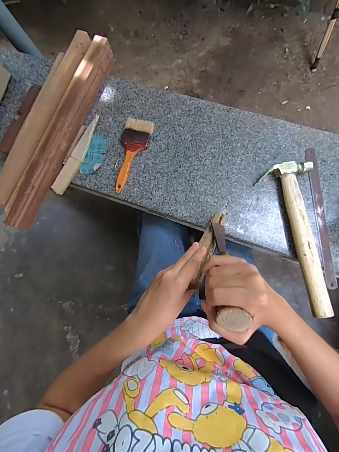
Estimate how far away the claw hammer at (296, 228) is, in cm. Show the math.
Edge pixels: (292, 160), (315, 317)
Real size parallel to the image plane ≈ 32.9 cm
Size in the image = √((315 - 292)² + (317 - 160)²) = 159 px
Focal length ≈ 210 px
Distance from the camera = focal length × real size / size in the image = 210 × 32.9 / 159 = 43.5 cm
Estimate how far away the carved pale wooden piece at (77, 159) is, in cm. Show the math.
Edge pixels: (99, 116), (54, 192)
Real size parallel to the image plane ≈ 21.5 cm
Size in the image = √((99 - 54)² + (192 - 116)²) = 88 px
Distance from the camera = focal length × real size / size in the image = 210 × 21.5 / 88 = 51.3 cm
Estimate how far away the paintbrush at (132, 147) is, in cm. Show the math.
Edge pixels: (141, 119), (116, 194)
Real size parallel to the image plane ≈ 18.7 cm
Size in the image = √((141 - 116)² + (194 - 119)²) = 79 px
Distance from the camera = focal length × real size / size in the image = 210 × 18.7 / 79 = 49.7 cm
